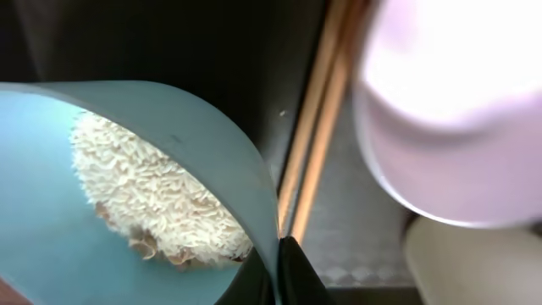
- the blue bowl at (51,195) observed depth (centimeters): 11
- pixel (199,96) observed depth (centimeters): 13
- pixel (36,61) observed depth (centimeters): 12
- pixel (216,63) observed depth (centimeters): 12
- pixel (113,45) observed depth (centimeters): 12
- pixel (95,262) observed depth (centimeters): 12
